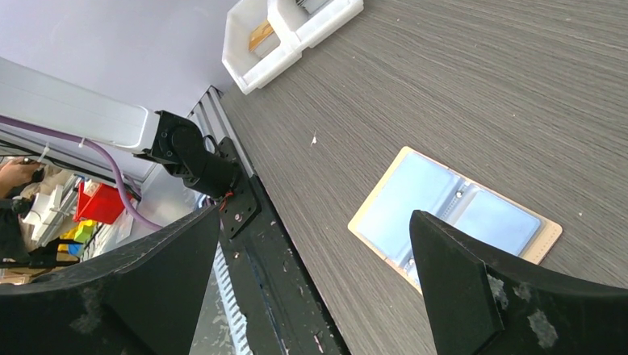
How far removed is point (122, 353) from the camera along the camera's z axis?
0.259 ft

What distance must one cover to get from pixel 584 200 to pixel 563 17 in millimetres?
171

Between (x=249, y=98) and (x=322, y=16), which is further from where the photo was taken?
(x=249, y=98)

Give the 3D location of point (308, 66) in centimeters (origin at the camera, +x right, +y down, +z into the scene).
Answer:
(-0.8, -17.2, 54.2)

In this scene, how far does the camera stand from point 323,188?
0.421 metres

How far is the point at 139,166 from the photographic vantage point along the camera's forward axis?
807 mm

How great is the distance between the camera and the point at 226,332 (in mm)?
434

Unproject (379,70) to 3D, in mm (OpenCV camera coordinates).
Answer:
(82, -133, 432)

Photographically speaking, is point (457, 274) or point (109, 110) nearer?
point (457, 274)

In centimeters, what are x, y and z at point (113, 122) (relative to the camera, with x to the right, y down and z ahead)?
(-24.0, -6.6, 41.8)

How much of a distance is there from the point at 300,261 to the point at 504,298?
13.58 inches

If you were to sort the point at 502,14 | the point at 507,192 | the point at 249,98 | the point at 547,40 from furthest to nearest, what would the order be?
the point at 249,98 → the point at 502,14 → the point at 547,40 → the point at 507,192

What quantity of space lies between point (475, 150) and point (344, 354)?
22.1 centimetres

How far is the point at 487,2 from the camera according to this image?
0.362 metres

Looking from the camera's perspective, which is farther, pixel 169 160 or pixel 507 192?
pixel 169 160

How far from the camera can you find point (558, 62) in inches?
11.38

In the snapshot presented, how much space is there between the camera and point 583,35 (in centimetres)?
28.3

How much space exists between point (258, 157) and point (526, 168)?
370mm

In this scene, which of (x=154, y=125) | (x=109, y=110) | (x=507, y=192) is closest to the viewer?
(x=507, y=192)

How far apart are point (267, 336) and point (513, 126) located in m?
0.326

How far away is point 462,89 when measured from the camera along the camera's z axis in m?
0.341

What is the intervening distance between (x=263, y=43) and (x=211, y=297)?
0.428 m

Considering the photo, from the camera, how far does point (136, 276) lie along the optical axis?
0.085m
